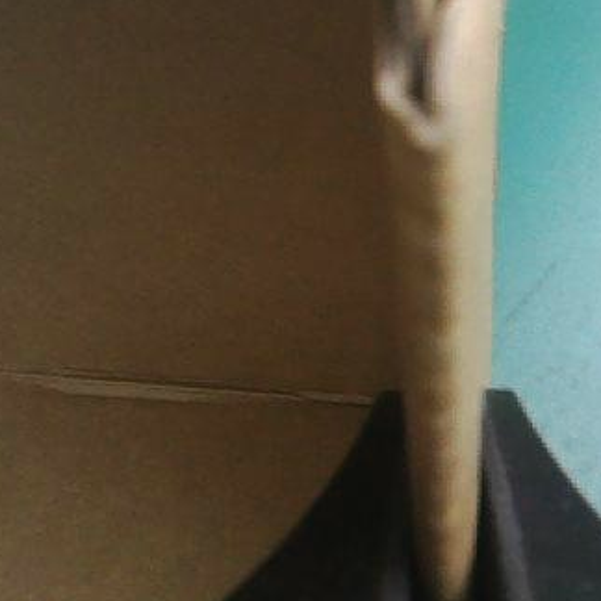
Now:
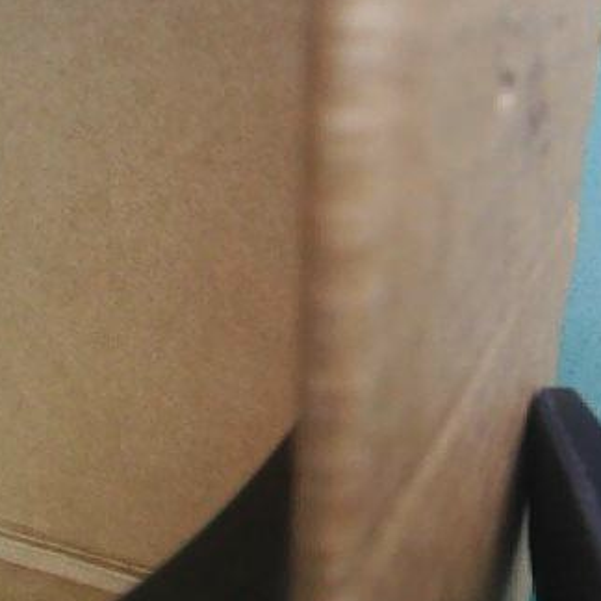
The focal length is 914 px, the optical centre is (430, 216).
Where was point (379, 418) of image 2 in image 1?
moved
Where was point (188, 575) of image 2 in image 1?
on the gripper
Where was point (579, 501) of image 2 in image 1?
on the gripper
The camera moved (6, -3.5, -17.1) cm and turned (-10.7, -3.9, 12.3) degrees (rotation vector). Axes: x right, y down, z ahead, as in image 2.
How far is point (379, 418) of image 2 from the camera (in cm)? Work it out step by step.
In image 1: it moved, so can't triangulate
Estimated depth: about 7.4 cm
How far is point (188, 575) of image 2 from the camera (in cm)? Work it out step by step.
In image 1: it moves with the camera, so can't triangulate
Estimated depth: about 7.7 cm
